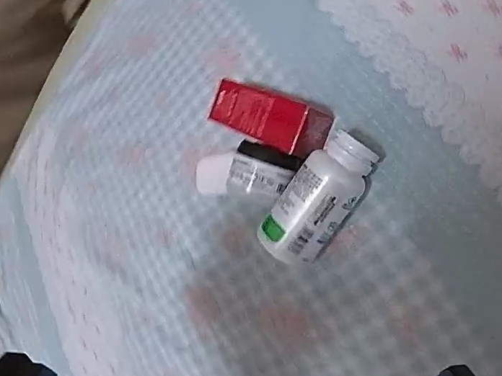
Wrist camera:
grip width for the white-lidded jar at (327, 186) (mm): 46
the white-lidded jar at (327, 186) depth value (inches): 11.8
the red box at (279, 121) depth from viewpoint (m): 0.324
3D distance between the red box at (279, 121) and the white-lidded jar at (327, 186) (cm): 6.6
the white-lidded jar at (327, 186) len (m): 0.101
